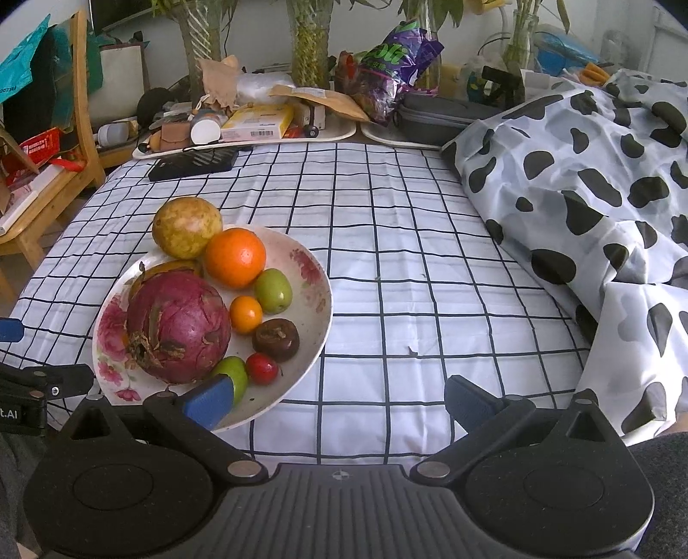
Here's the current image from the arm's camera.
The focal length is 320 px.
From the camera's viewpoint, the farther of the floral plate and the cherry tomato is the floral plate.
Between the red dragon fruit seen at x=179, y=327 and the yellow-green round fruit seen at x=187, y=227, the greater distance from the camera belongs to the yellow-green round fruit.
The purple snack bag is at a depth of 43.7 cm.
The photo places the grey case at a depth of 41.4 cm.
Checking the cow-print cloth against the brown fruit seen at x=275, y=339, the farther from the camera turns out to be the cow-print cloth.
